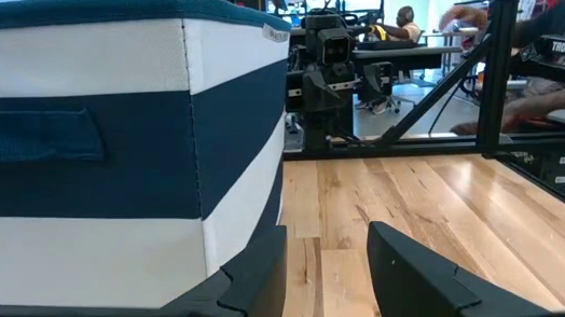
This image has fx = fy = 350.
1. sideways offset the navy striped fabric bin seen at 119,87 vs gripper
left: 3.7 in
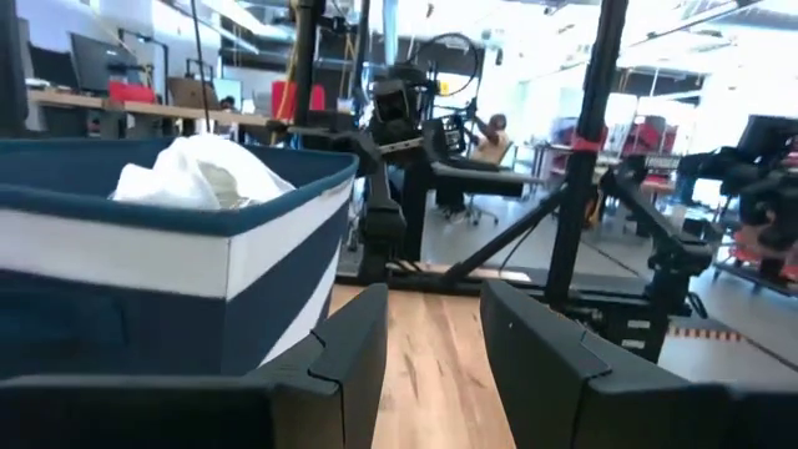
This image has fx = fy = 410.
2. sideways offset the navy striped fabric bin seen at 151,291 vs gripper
left: 4.9 in
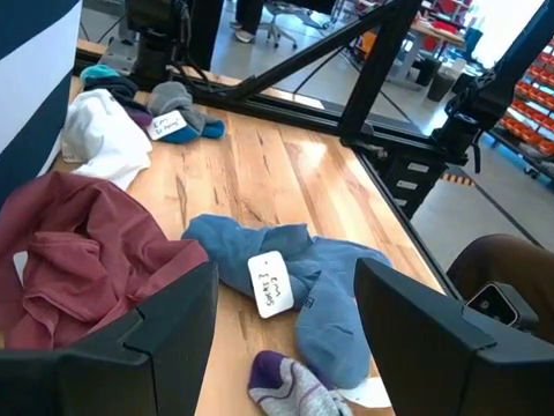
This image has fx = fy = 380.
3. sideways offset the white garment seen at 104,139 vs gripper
left: 6.7 in
